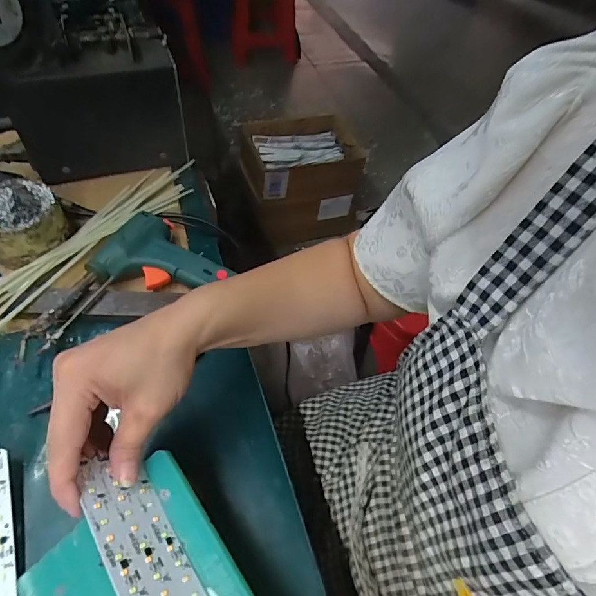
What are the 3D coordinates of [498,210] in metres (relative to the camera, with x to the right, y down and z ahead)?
(0.117, -0.051, 0.240)

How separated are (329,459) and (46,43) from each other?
53.9cm

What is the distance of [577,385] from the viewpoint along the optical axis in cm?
18.7

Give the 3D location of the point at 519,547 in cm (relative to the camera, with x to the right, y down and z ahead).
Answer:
(10.6, 11.9, 19.5)

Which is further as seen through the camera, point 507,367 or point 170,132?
point 170,132

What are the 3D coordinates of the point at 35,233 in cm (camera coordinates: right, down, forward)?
(-26.8, -6.5, 41.9)

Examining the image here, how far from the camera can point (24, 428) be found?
0.36m

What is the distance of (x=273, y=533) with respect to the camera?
33.4cm

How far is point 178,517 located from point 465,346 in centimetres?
21.6

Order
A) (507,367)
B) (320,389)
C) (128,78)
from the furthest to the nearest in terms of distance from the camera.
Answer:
1. (320,389)
2. (128,78)
3. (507,367)

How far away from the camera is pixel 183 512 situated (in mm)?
275

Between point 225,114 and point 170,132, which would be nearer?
point 170,132

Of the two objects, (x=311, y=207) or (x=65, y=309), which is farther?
(x=311, y=207)

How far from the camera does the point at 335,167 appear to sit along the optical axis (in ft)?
4.18

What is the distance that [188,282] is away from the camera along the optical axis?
0.44 metres

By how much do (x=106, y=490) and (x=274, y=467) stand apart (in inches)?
5.75

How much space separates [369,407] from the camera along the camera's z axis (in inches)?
20.73

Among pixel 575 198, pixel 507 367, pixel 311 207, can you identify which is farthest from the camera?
pixel 311 207

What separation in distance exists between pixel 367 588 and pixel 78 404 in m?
0.32

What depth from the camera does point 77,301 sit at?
0.42 metres

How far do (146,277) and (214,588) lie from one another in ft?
0.97

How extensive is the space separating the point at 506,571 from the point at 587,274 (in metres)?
0.15

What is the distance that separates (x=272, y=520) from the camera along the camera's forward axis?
0.34 metres
